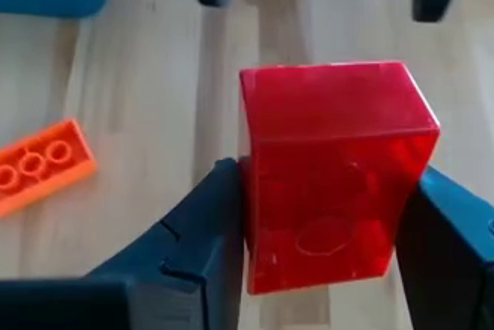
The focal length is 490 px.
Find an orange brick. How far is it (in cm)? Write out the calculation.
Position in the image: (45, 161)
Endpoints: (18, 142), (43, 196)
Size in pixels = √((43 - 18)² + (196 - 142)²) = 60 px
Actual size ≈ 3.5 cm
Distance = focal length · actual size / size in pixels = 490 · 3.5 / 60 = 28.6 cm
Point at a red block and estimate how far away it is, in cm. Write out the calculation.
Position in the image: (344, 128)
Endpoints: (247, 180), (419, 174)
Size in pixels = √((419 - 247)² + (180 - 174)²) = 172 px
Actual size ≈ 3.0 cm
Distance = focal length · actual size / size in pixels = 490 · 3.0 / 172 = 8.5 cm
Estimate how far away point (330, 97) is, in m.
0.09
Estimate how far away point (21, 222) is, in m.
0.29
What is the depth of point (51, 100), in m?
0.33
